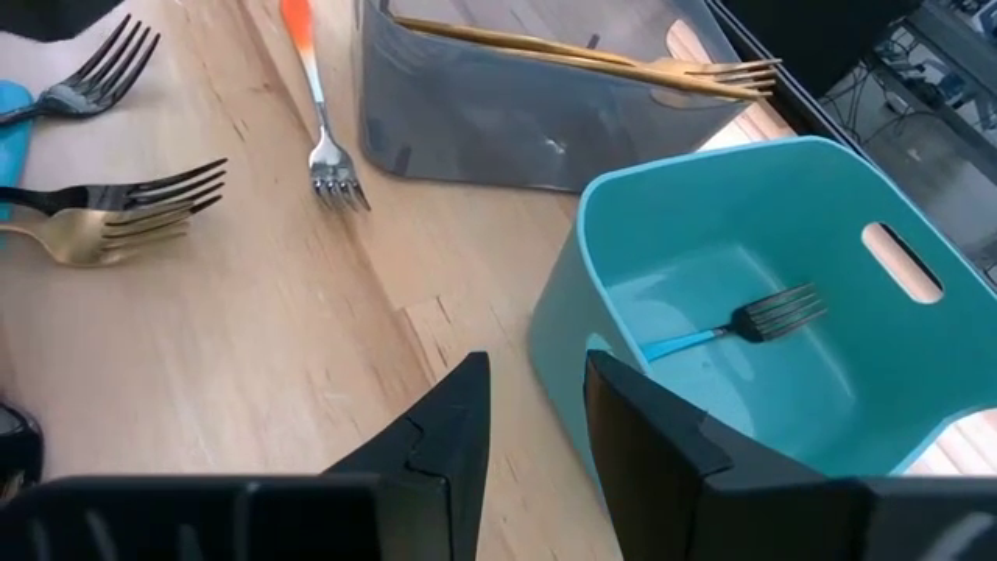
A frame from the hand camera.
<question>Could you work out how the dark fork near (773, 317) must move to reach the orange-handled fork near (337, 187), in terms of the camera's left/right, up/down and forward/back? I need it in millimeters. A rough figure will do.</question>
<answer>Left 230 millimetres; up 64 millimetres; back 41 millimetres</answer>
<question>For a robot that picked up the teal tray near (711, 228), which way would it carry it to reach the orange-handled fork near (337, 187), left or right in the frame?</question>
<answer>Left</answer>
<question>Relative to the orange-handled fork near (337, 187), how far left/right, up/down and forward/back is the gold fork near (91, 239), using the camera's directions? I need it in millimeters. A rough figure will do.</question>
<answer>Left 77 millimetres; down 29 millimetres; back 51 millimetres</answer>
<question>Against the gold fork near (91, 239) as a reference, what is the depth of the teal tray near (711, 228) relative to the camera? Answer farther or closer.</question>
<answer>Farther</answer>
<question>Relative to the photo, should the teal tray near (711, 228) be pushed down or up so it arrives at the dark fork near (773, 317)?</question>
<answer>Down</answer>
